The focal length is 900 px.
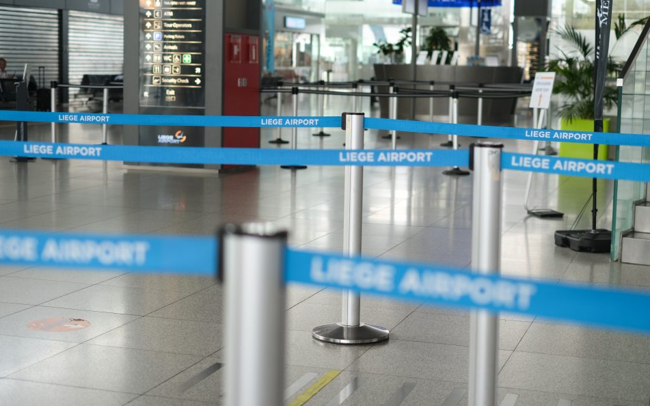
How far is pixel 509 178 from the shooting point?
1172cm

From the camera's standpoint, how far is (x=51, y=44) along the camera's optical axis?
24812 millimetres

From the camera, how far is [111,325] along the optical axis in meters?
4.93

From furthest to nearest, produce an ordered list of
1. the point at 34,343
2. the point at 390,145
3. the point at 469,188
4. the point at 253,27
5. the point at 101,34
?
1. the point at 101,34
2. the point at 390,145
3. the point at 253,27
4. the point at 469,188
5. the point at 34,343

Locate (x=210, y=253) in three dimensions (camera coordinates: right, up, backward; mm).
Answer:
(-246, -110, -1937)

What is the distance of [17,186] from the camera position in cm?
998

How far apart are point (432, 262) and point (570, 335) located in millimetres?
1727

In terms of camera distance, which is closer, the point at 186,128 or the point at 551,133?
the point at 551,133

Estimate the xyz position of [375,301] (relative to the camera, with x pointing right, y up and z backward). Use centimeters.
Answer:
(32, -62, -563)

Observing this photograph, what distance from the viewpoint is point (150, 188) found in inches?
403

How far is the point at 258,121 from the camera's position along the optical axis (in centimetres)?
581

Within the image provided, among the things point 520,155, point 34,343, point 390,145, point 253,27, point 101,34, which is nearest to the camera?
point 520,155

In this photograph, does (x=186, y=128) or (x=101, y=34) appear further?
(x=101, y=34)

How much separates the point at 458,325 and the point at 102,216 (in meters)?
4.20

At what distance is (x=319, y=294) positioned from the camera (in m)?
5.70

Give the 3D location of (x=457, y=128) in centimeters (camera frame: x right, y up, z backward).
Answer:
(74, 42, -501)

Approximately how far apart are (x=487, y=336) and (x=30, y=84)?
20642 mm

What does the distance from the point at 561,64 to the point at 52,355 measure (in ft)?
39.7

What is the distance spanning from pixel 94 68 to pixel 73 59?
1267 mm

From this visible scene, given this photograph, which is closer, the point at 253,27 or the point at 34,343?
the point at 34,343

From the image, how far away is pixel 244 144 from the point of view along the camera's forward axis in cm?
1225

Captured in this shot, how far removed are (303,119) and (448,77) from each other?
53.8 feet

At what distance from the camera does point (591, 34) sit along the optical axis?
18.2 metres
